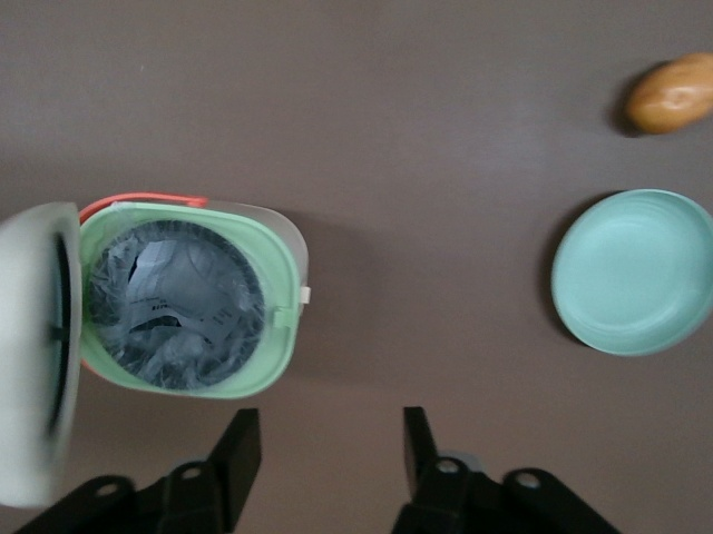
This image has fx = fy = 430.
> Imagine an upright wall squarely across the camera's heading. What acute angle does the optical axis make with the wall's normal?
Roughly 78°.
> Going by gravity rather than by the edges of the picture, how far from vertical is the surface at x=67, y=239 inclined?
Roughly 7°.
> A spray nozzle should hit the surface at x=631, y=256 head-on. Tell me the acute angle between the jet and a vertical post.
Roughly 1°.
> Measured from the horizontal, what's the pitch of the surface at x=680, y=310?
Roughly 20°.
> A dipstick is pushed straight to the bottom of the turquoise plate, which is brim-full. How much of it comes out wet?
Roughly 1.4 cm.
